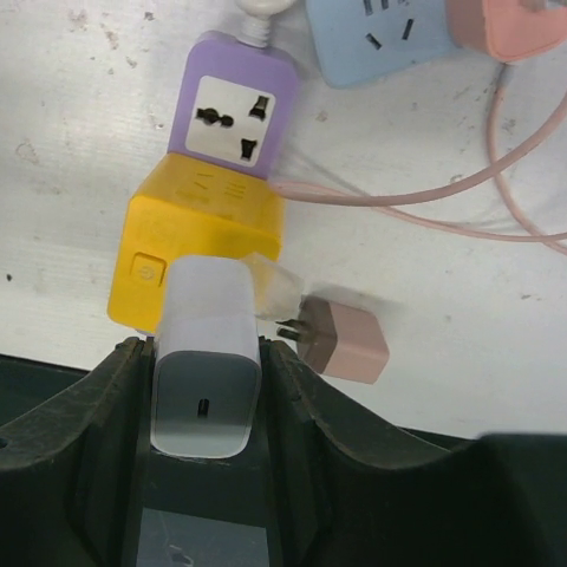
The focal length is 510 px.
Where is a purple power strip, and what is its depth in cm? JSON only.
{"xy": [240, 79], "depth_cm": 21.8}
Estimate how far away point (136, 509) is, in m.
0.121
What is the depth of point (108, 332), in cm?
33.3
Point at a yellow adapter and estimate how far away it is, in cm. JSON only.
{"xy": [204, 209], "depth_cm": 18.9}
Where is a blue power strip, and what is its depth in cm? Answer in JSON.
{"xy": [378, 36], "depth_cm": 20.8}
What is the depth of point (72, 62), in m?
0.248
